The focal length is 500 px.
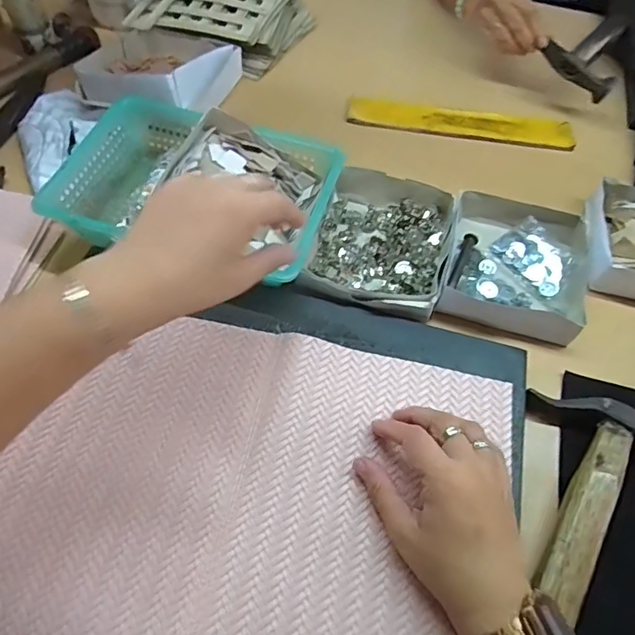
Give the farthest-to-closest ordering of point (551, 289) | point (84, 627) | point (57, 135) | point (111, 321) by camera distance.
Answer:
point (57, 135) → point (551, 289) → point (84, 627) → point (111, 321)

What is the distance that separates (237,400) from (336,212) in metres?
0.233

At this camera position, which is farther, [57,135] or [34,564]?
[57,135]

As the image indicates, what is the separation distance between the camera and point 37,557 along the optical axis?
33.4 cm

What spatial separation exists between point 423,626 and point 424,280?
28.7cm

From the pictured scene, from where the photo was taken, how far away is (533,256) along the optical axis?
0.500 m

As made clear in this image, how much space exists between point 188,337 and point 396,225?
9.56 inches

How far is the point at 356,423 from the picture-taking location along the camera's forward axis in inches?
15.44

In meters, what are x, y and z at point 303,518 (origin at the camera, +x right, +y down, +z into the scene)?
(-0.010, 0.142, 0.355)

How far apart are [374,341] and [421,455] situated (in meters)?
0.127

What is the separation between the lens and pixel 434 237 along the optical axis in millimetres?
514

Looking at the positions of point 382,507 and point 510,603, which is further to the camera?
point 382,507

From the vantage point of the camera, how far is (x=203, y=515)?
13.79 inches

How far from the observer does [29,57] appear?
0.616m

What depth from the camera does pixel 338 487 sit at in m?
0.368

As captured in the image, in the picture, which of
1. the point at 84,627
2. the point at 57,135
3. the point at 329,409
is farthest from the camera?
the point at 57,135

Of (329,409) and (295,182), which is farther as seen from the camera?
(295,182)

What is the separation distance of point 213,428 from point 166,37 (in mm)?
500

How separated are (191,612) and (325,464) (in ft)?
0.421

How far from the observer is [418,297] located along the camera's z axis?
1.448ft

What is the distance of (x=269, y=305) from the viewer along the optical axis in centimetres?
44.7

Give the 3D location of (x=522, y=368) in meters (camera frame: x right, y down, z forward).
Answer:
(0.175, 0.043, 0.431)

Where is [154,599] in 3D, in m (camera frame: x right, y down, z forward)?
(-0.105, 0.182, 0.325)
